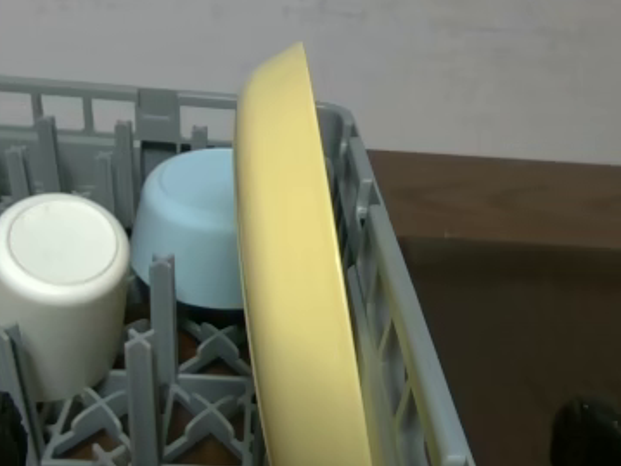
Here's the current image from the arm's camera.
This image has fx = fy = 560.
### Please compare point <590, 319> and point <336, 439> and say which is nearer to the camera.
The closer one is point <336, 439>.

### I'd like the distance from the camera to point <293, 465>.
11.5 cm, roughly.

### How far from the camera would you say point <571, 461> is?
9.3 cm from the camera.

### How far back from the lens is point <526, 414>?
32.4 cm.

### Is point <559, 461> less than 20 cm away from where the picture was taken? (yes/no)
yes

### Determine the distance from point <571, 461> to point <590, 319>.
It comes to 35.3 cm.

